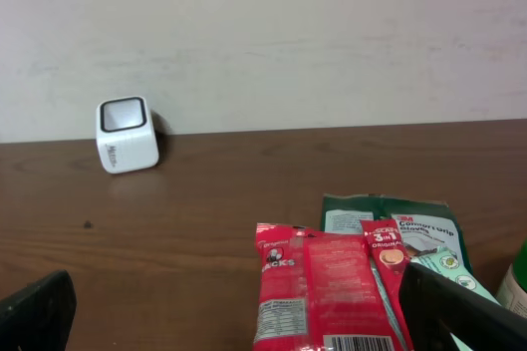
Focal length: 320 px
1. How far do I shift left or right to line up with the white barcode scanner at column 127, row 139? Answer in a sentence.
Measured left/right from the fingertips, the white barcode scanner at column 127, row 139 sits 6.2 inches to the left.
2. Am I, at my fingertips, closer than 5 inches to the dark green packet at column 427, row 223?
No.
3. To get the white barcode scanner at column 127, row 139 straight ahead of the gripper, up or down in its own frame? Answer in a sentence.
In gripper coordinates, the vertical direction toward the white barcode scanner at column 127, row 139 is down.
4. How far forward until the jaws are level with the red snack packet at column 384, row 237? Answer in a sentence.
To be level with the red snack packet at column 384, row 237, the gripper must still advance 6.4 inches.
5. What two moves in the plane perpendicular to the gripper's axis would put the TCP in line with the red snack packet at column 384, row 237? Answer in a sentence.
The sideways and vertical offset from the gripper's axis to the red snack packet at column 384, row 237 is 5.2 inches to the right and 3.6 inches down.
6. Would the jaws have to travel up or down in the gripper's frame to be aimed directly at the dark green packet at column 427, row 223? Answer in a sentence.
In the tool frame, pointing straight at the dark green packet at column 427, row 223 requires the gripper to move down.
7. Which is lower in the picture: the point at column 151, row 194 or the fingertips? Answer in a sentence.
The fingertips are lower in the picture.
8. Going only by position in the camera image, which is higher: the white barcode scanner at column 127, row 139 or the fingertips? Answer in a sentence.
In the camera image, the white barcode scanner at column 127, row 139 appears higher than the fingertips.
